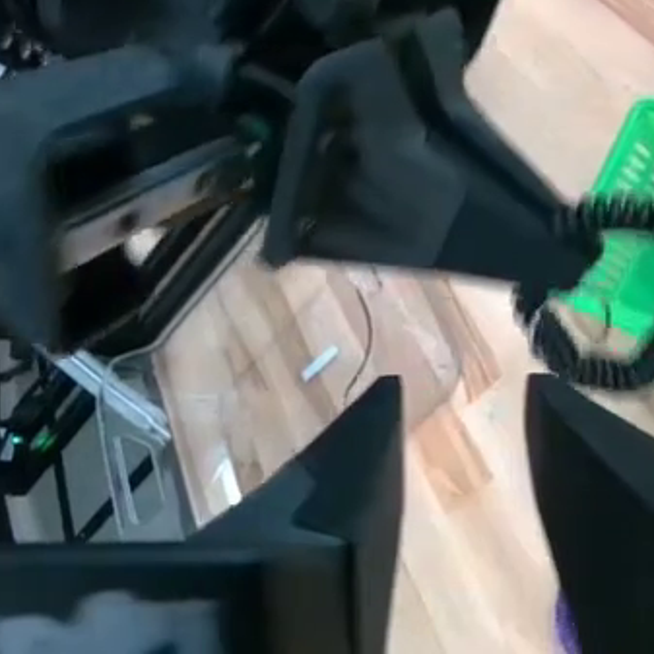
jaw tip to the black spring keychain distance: 0.068 meters
